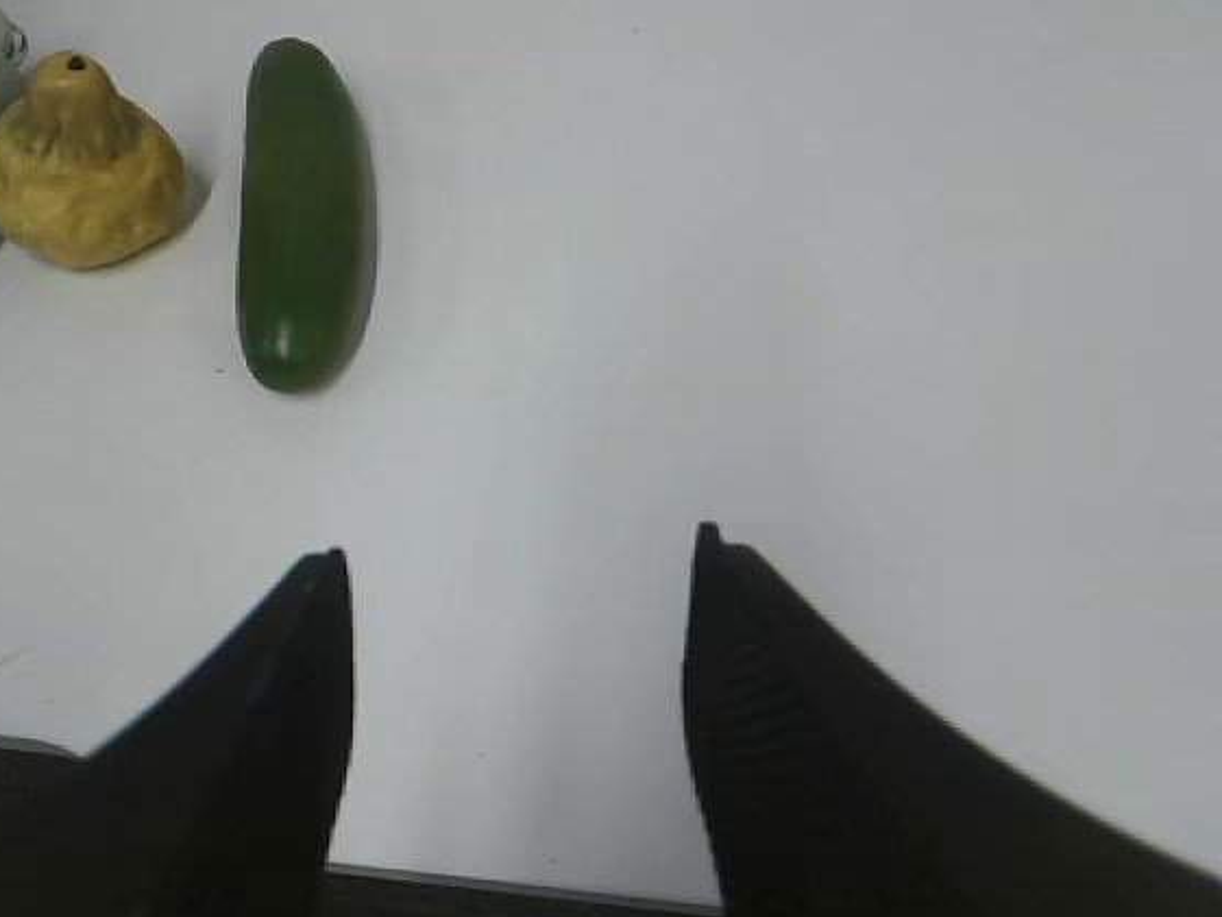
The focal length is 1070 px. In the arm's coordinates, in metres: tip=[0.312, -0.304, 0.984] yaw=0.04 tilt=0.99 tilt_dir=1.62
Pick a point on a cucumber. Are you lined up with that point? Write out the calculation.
Cucumber: at (301, 208)
Where the gripper would land, going straight down: (511, 896)
Gap right in the image: about -0.078 m
Gap up in the image: about 0.234 m
Image right, in the arm's axes = (cos(yaw), sin(yaw)) = (cos(0.04), sin(0.04)) = (0.999, 0.040)
Image up, in the arm's axes = (-sin(yaw), cos(yaw)) = (-0.040, 0.999)
Move = gap right * image right + gap up * image up = -0.078 * (0.999, 0.040) + 0.234 * (-0.040, 0.999) = (-0.087, 0.231) m
Goal = tip + move = (0.312, -0.304) + (-0.087, 0.231) = (0.225, -0.073) m
Distance to move = sqrt((-0.087)^2 + 0.231^2) = 0.247 m
Lined up (within 0.02 m)? 0.247 >= 0.02, so no
